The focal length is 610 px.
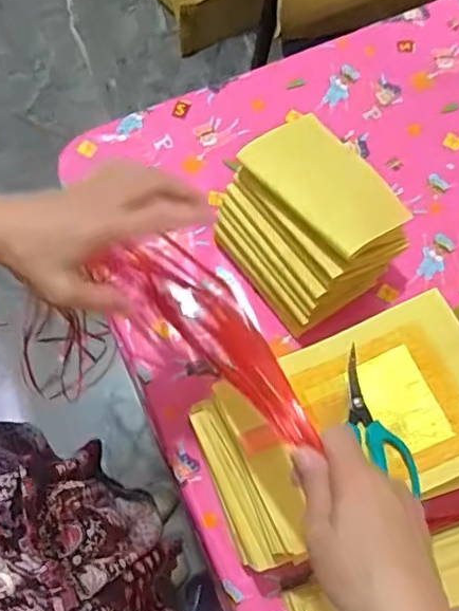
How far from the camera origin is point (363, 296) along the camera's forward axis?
716mm

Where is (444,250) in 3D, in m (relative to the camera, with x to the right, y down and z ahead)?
(0.244, -0.058, 0.734)

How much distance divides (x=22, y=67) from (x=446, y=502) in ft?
5.130

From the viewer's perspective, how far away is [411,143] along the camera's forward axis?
0.775m

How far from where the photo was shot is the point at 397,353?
1.841 ft

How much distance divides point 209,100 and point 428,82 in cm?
26.9

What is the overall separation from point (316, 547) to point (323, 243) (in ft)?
1.098

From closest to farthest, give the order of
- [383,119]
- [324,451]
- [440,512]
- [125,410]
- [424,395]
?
[324,451] → [424,395] → [440,512] → [383,119] → [125,410]

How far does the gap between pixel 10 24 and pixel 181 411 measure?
4.834 ft

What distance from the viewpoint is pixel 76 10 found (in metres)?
1.728

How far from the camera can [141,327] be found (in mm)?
678

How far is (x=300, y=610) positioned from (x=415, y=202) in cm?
47.4

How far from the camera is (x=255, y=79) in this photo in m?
0.791

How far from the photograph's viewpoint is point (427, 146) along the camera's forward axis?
0.775m

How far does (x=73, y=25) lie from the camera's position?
5.570 feet

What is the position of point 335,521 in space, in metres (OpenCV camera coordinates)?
(0.055, 0.114, 0.310)

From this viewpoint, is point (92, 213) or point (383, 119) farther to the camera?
point (383, 119)

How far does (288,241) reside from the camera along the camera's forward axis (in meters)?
0.627

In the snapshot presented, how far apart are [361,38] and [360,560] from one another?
0.698 metres

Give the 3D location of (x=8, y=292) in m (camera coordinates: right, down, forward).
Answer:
(-0.542, -0.027, 1.463)

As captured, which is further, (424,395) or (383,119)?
(383,119)

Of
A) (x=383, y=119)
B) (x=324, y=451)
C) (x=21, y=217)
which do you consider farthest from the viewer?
(x=383, y=119)
